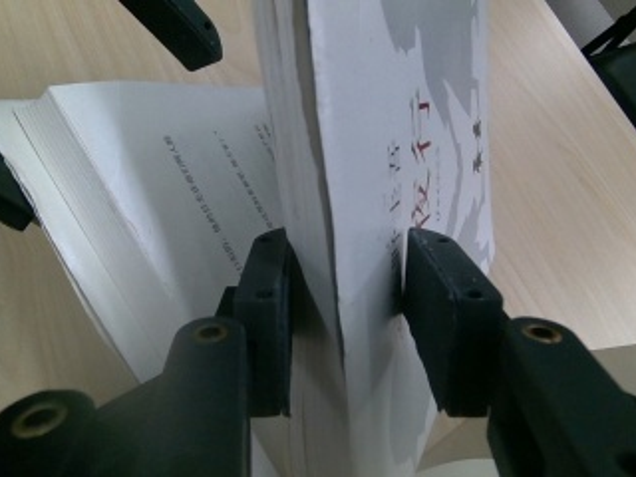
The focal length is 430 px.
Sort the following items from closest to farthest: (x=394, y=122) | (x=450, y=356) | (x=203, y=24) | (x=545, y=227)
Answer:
(x=450, y=356) < (x=394, y=122) < (x=203, y=24) < (x=545, y=227)

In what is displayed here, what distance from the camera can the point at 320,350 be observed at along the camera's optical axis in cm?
9.2

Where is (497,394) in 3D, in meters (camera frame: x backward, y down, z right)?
(-0.074, 0.027, 0.031)

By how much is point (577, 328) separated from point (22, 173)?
13.16 inches

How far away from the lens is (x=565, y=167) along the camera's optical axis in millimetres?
363

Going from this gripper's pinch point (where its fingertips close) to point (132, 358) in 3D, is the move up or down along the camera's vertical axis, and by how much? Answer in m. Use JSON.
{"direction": "down", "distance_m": 0.025}

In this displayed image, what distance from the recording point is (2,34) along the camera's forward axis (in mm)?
250

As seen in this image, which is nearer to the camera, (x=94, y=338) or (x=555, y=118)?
(x=94, y=338)

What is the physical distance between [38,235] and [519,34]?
43.2 centimetres

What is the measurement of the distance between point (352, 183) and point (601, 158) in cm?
39.1

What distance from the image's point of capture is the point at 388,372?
4.21 inches

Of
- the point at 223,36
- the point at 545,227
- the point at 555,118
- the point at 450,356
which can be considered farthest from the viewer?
the point at 555,118

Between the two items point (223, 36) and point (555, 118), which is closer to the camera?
point (223, 36)

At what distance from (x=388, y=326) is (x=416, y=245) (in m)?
0.021

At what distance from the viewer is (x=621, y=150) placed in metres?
0.396

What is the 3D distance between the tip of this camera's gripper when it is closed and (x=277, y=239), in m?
0.023

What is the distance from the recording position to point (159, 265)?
118mm

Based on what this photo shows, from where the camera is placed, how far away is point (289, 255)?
0.311 ft

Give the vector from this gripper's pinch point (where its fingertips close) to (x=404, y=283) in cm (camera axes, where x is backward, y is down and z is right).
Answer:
(0.0, 0.5, 1.5)

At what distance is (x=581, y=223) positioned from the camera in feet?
1.131

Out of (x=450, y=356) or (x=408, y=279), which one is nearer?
(x=450, y=356)

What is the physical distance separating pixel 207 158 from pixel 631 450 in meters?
0.119

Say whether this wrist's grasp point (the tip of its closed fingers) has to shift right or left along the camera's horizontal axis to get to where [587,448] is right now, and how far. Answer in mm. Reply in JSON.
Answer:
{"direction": "right", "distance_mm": 22}

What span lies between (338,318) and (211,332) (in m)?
0.027

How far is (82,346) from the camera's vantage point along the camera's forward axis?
8.11 inches

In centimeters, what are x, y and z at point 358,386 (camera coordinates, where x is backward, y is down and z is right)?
(-9.3, 3.2, 0.9)

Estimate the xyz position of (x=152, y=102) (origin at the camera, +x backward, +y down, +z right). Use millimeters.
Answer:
(-130, -41, -50)
